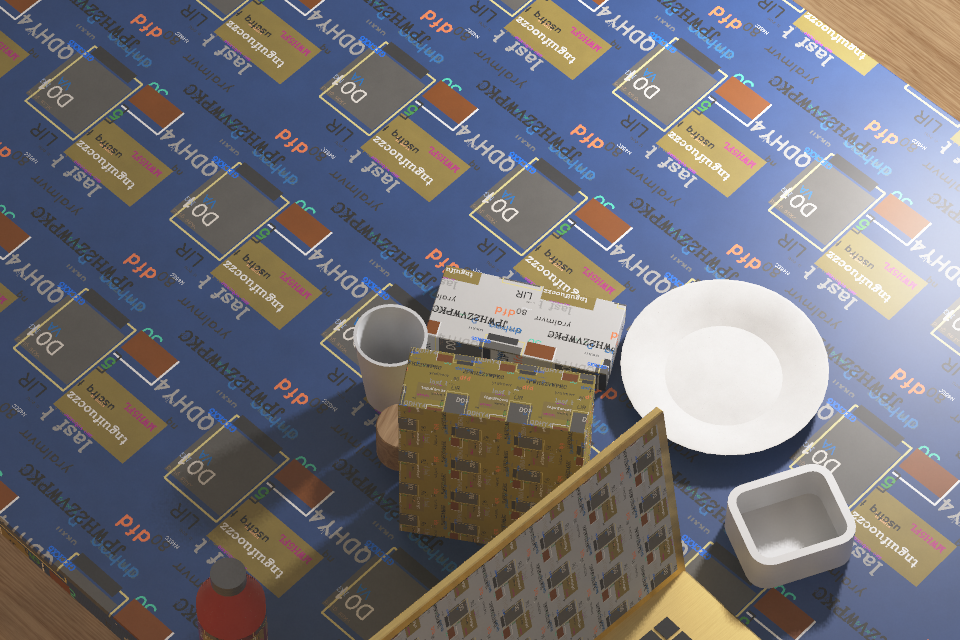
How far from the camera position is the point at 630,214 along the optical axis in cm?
352.5

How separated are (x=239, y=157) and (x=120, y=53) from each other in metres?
0.169

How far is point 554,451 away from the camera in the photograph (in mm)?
3180

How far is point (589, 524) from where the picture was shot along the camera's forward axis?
315.6cm

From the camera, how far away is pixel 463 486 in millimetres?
3254

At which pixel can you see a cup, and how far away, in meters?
(387, 350), 3.400 meters

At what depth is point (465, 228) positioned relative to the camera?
3.515m

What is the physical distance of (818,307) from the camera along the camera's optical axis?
3.471 metres

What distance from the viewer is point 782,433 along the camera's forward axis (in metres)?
3.376

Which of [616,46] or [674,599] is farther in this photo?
[616,46]

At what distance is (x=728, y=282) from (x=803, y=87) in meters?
0.251

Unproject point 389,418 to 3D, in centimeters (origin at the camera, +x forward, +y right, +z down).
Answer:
(335.3, -8.0, 8.7)

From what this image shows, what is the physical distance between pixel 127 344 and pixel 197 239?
130mm

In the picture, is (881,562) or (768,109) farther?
(768,109)

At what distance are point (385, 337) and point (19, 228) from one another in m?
0.377

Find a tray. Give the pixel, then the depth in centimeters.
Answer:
(789, 526), 334.1 centimeters

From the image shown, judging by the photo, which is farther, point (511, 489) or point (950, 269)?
point (950, 269)

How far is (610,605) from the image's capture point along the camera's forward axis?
3.248 m

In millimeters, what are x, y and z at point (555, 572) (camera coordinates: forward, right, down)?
(3158, 63, 210)
